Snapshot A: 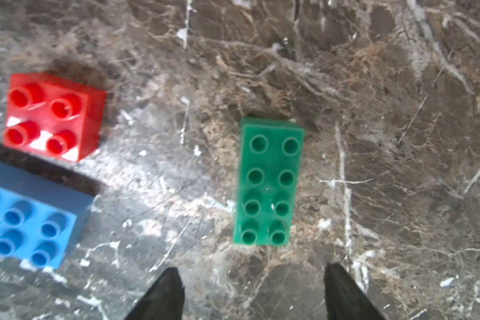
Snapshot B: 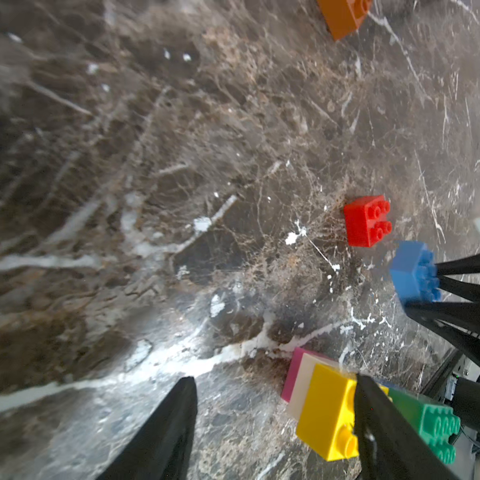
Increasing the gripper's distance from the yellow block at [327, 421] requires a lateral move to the left.
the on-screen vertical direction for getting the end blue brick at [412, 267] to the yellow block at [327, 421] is down
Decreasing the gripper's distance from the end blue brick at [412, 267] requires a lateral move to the right.
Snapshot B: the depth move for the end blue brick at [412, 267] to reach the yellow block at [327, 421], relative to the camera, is closer
